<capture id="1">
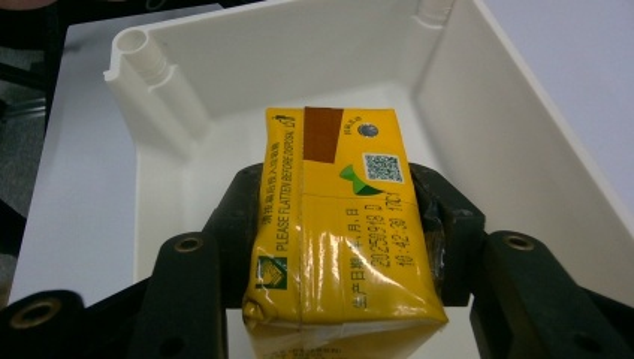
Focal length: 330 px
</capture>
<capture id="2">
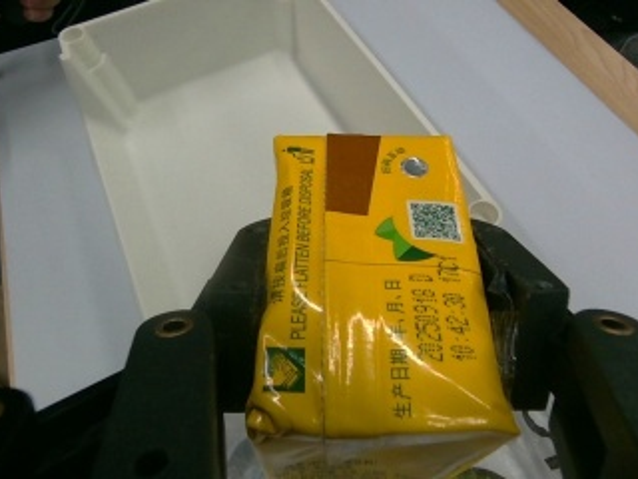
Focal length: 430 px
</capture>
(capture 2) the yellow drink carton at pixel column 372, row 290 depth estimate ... 8 centimetres.
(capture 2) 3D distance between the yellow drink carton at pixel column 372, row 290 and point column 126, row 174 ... 33 centimetres.
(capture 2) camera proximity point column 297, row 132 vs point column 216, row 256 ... Point column 216, row 256.
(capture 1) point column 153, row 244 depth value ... 18 centimetres.
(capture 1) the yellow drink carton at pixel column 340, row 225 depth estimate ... 8 centimetres.
